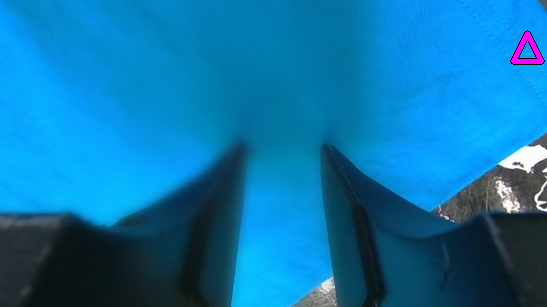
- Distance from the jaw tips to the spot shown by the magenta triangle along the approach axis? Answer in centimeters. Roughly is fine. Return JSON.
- {"value_cm": 2}
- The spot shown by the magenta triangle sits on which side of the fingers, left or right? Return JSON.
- {"value": "right"}
